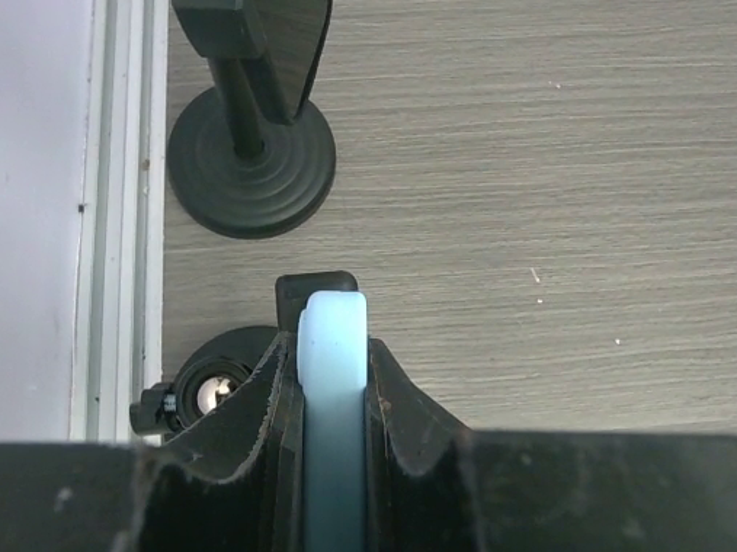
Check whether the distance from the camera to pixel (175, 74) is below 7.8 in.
Nope.

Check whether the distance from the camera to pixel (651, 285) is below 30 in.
Yep.

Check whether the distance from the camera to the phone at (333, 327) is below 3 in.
Nope.

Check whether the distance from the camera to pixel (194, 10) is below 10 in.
Yep.

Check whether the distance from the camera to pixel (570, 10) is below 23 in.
Yep.

